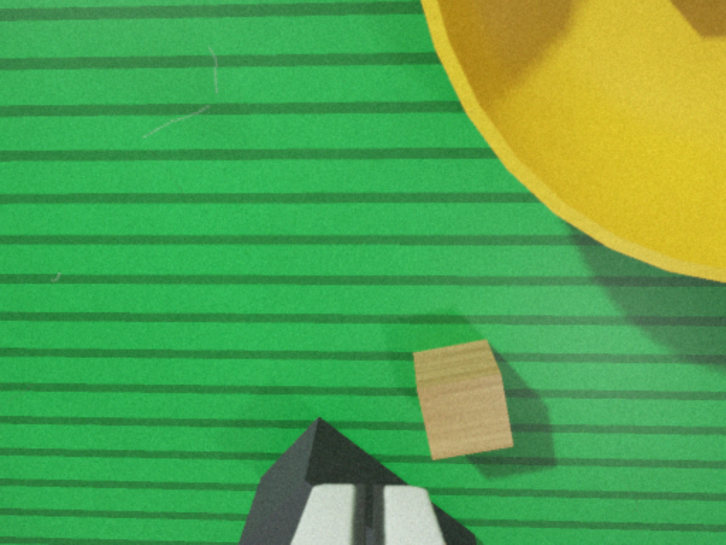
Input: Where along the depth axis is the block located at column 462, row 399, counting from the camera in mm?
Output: That's 170 millimetres.
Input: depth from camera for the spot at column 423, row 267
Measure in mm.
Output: It's 185 millimetres away.
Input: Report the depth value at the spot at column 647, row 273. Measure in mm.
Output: It's roughly 183 millimetres from the lens.
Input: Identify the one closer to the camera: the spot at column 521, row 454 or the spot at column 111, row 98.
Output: The spot at column 111, row 98.
